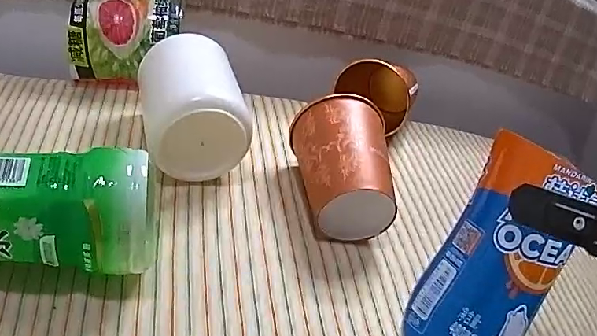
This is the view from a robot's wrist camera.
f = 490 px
Scanning this photo from bottom to top, which do you reach first, the white cylinder at column 197, row 120 or the green bottle at column 83, row 212?

the green bottle

Suppose a robot drags the white cylinder at column 197, row 120 a little to the right. Relative to the image, is that toward the centre or away from the centre?

toward the centre

Scanning the photo from the right edge inward, does the orange cup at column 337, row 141 show up earlier than the green bottle at column 83, row 212?

yes

In a camera frame with z pointing forward, is the z-offset from the orange cup to the green bottle at column 83, row 212 positive or negative?

negative

Which of the orange cup or the white cylinder at column 197, row 120 does not have the other one to its right, from the camera's view?

the orange cup

If the green bottle at column 83, row 212 slid sideways at a constant speed, which way, left or right, would get it out of the photo sooner?

left

